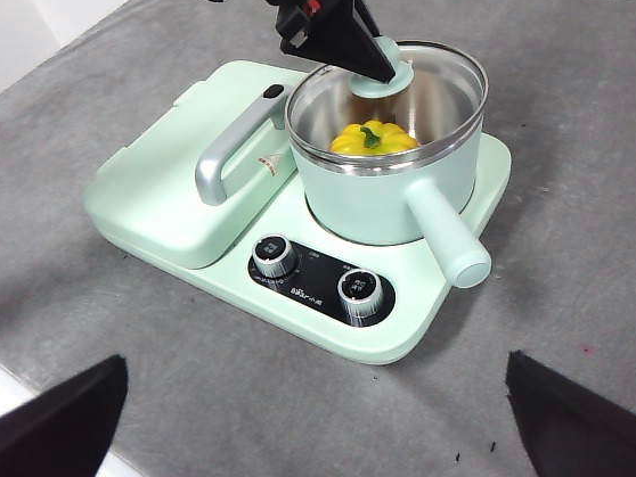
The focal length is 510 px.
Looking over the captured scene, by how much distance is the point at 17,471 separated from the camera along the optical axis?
84 millimetres

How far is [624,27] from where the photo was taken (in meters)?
0.646

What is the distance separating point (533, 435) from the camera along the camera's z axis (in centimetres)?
10.8

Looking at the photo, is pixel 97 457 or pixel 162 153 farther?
pixel 162 153

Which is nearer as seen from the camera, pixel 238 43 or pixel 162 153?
pixel 162 153

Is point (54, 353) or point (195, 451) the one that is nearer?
point (195, 451)

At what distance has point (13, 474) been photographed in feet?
0.272

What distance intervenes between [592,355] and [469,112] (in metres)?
0.209

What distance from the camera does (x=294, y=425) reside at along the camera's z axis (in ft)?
1.317

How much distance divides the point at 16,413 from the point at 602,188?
0.522m

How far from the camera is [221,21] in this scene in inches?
34.19

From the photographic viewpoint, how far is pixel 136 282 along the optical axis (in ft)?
1.731

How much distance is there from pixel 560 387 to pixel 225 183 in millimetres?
378

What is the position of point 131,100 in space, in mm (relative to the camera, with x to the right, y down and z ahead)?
(-273, -202, 757)

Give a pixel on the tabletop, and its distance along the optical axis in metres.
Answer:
(580, 204), 0.486 metres

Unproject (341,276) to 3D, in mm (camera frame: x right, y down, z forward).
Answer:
(19, 30, 413)

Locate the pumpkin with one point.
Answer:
(373, 139)

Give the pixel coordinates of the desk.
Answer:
(580,227)

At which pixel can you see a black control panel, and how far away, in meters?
(318, 278), 0.416 meters

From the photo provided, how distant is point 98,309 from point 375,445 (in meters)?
0.306

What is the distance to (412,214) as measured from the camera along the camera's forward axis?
0.396 meters
